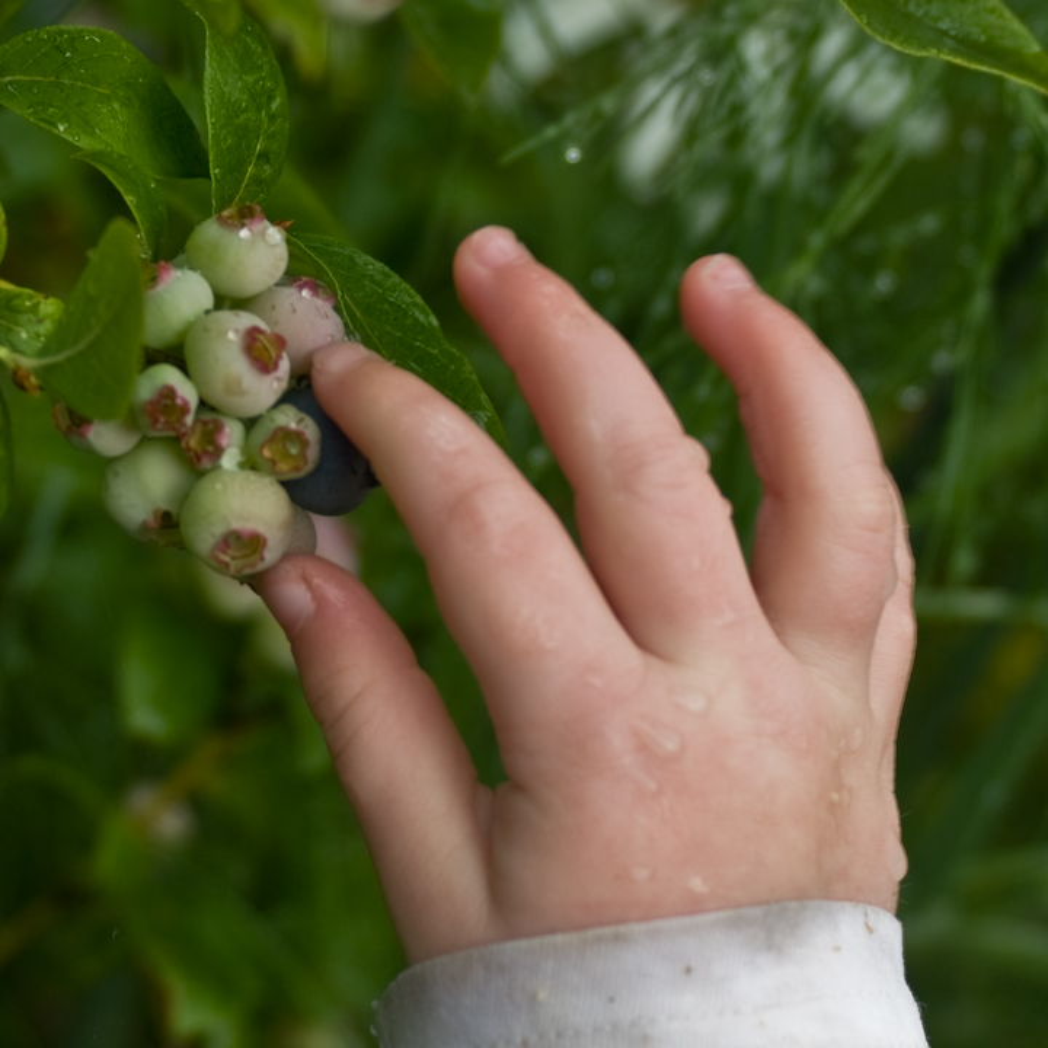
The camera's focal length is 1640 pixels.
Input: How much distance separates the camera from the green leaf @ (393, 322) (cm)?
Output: 15.8
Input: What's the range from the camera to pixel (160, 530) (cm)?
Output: 16.4
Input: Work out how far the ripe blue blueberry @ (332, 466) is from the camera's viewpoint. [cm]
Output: 17.1
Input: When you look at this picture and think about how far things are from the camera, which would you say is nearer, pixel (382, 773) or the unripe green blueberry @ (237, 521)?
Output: unripe green blueberry @ (237, 521)
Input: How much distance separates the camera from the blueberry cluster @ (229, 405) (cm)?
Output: 15.6
